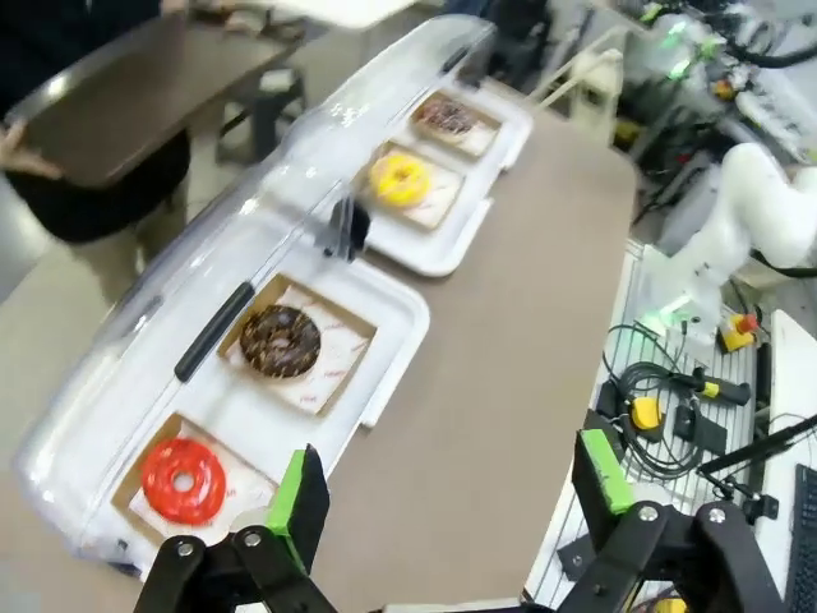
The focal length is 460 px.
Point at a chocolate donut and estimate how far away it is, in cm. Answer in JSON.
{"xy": [278, 341], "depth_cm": 50.8}
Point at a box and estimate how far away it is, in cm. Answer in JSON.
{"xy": [347, 335], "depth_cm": 55.6}
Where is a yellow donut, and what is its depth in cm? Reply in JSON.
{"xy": [401, 178], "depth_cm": 66.7}
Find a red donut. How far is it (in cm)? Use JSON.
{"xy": [174, 459], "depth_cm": 41.7}
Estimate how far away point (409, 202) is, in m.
0.656
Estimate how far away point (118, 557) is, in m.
0.351
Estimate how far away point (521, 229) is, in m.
0.715
